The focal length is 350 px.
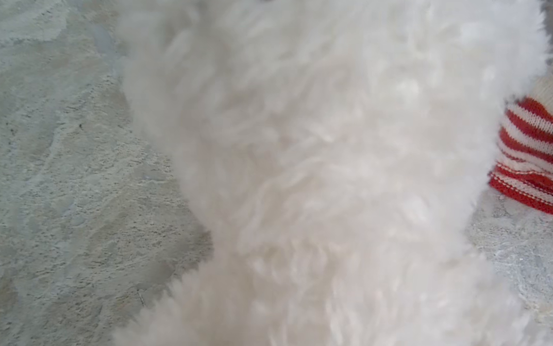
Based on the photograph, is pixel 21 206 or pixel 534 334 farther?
pixel 21 206

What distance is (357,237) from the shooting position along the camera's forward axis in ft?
0.203

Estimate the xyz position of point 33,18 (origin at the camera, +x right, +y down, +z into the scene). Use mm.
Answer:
(-141, -83, 265)

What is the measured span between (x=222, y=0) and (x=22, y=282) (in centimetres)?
20.9

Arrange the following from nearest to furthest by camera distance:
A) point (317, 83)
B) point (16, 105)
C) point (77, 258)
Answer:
point (317, 83), point (77, 258), point (16, 105)

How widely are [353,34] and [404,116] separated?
0.050ft

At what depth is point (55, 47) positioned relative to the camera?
0.848ft

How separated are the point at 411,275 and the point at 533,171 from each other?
221 millimetres

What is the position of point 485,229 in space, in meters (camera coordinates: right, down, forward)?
(0.149, 0.036, 0.220)

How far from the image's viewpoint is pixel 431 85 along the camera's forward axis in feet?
0.200

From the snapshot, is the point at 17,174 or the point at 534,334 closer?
the point at 534,334

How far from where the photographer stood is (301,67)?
0.057 m

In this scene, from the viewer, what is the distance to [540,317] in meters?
0.198

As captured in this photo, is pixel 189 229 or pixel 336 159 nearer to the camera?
pixel 336 159

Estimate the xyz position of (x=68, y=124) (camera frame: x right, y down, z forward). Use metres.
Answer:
(-0.117, -0.023, 0.240)

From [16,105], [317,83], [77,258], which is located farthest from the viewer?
[16,105]

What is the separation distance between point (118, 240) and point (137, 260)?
15mm

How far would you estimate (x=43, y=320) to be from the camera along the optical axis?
7.87 inches

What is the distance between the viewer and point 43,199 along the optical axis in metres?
0.224

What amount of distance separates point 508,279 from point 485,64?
0.677 ft

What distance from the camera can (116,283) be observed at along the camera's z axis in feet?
0.678

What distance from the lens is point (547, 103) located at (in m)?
0.258

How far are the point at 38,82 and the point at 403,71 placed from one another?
0.814 feet
